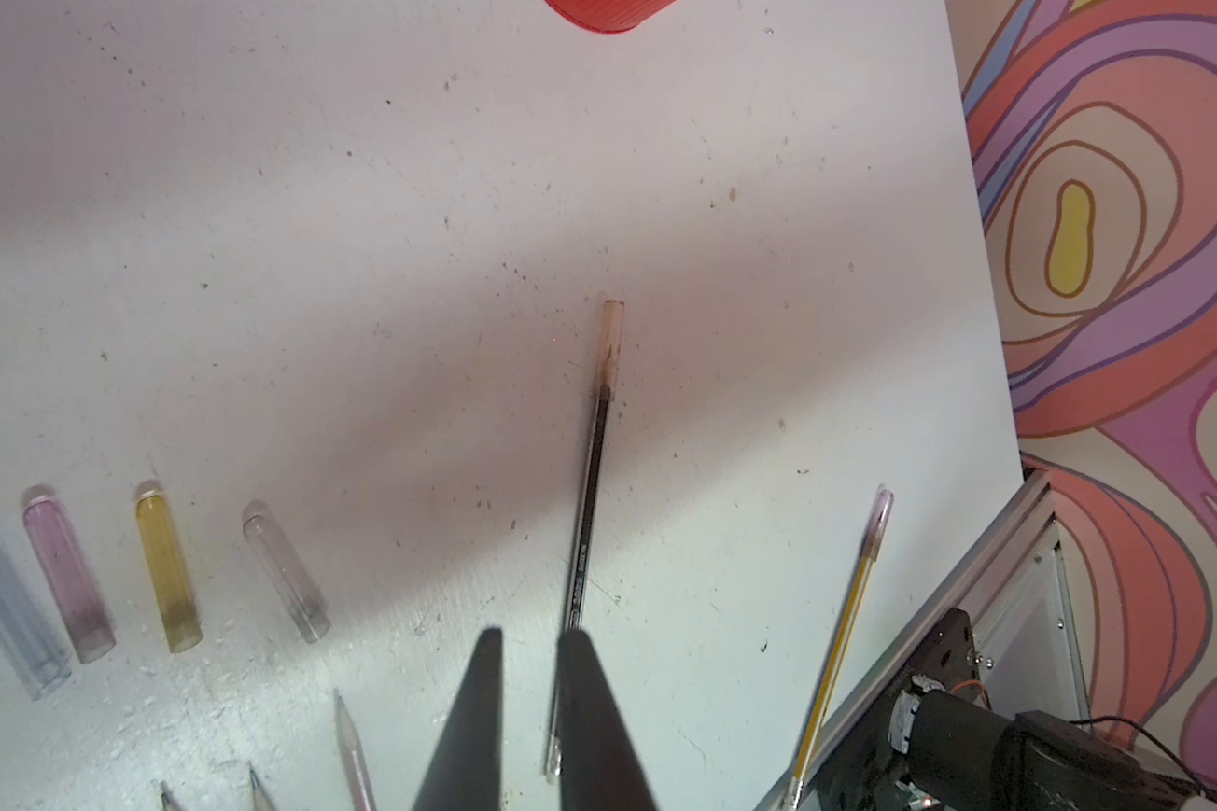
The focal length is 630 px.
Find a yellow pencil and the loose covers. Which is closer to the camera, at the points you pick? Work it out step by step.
Yellow pencil: at (843, 627), depth ≈ 41.3 cm
Loose covers: at (164, 568), depth ≈ 20.5 cm
Compare the depths: 20.5 < 41.3
Answer: loose covers
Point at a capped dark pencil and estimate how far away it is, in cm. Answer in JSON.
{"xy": [592, 491], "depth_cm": 29.9}
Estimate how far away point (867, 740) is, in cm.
40.8
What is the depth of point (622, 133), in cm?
32.2
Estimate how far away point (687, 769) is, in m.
0.33
